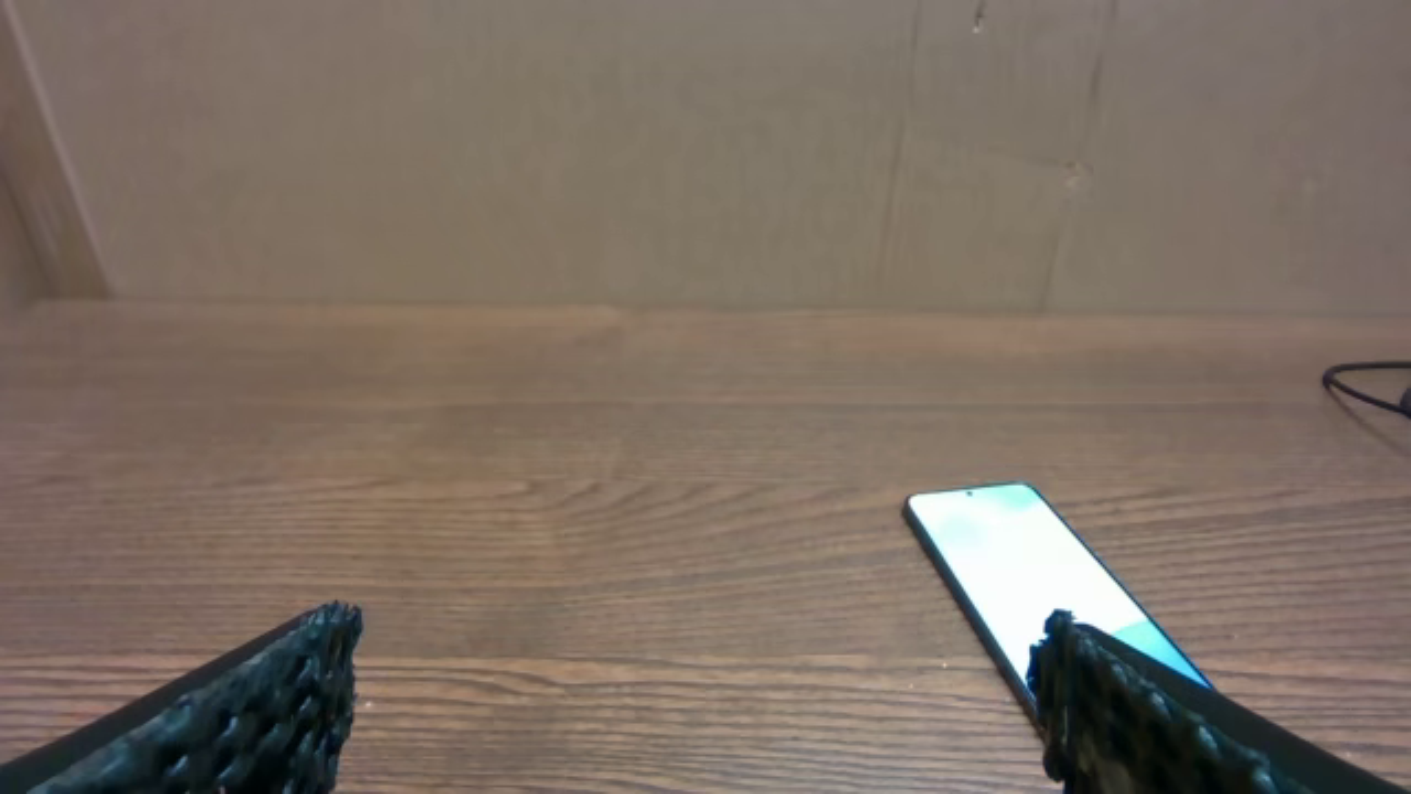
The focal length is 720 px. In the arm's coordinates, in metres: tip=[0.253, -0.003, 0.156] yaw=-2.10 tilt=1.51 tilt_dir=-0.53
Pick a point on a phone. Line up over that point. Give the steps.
Phone: at (1021, 570)
Going straight down, the gripper lands: below the picture
Error right in the picture ≈ 0.152 m
Error up in the picture ≈ 0.185 m
Picture right, in the arm's axes = (cos(yaw), sin(yaw)) = (cos(-2.10), sin(-2.10)) = (-0.505, -0.863)
Picture up, in the arm's axes = (-sin(yaw), cos(yaw)) = (0.863, -0.505)
Move = error right · picture right + error up · picture up = 0.152 · (-0.505, -0.863) + 0.185 · (0.863, -0.505) = (0.083, -0.225) m
Target = tip + move = (0.253, -0.003) + (0.083, -0.225) = (0.336, -0.228) m
Length of the move = √(0.083² + (-0.225)²) = 0.240 m
Lined up before moving (within 0.02 m)? 0.240 ≥ 0.02, so no
